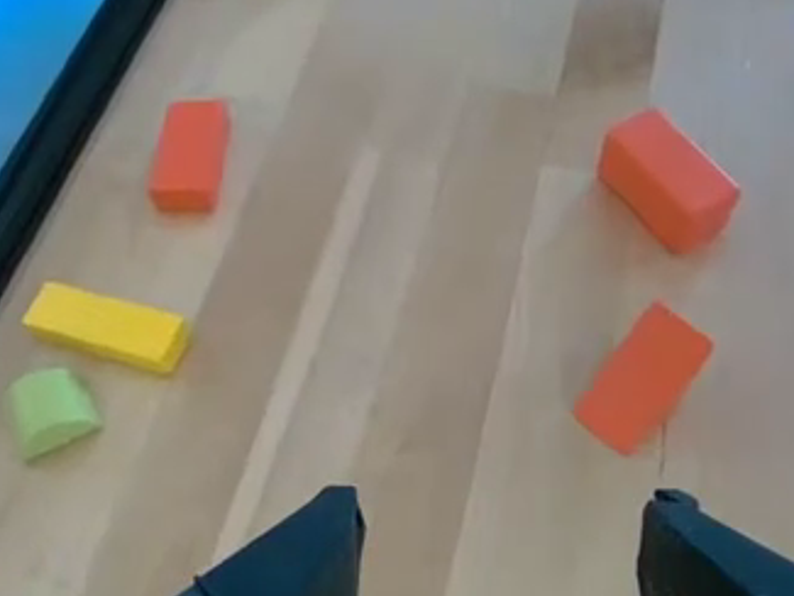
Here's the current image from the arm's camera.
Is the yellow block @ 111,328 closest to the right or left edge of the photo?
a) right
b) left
b) left
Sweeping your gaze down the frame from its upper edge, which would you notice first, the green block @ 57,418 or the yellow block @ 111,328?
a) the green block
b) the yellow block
b) the yellow block
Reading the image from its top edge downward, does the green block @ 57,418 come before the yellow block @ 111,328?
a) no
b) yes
a) no
